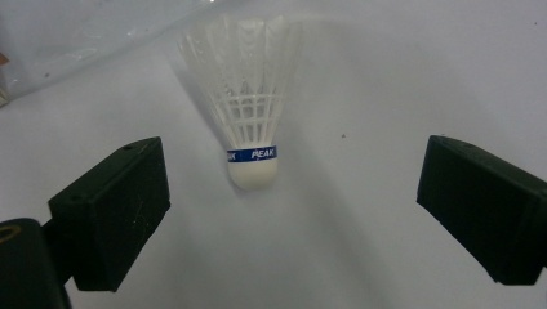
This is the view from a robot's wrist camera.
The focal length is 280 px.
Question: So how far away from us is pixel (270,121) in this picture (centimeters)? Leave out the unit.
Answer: 13.5

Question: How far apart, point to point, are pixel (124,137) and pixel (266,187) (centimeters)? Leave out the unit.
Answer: 8.7

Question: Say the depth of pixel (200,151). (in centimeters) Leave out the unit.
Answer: 16.2

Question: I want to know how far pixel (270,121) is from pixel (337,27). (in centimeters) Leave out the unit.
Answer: 9.0

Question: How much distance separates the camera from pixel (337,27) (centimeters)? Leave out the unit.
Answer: 17.9

